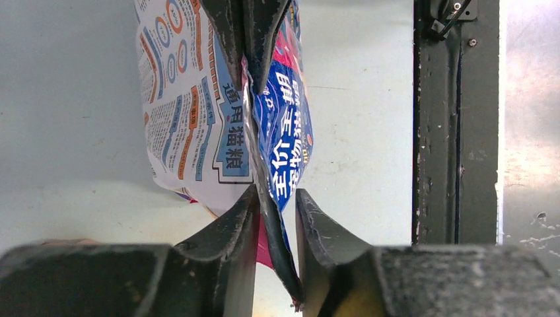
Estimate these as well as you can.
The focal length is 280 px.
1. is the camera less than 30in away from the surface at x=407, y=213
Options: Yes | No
Yes
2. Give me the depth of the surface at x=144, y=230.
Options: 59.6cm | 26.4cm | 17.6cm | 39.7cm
39.7cm
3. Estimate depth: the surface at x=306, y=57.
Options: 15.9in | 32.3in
15.9in
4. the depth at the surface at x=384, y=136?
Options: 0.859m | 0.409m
0.409m
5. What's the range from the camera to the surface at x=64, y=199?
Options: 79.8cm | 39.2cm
39.2cm
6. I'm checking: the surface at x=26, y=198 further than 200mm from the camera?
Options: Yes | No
Yes
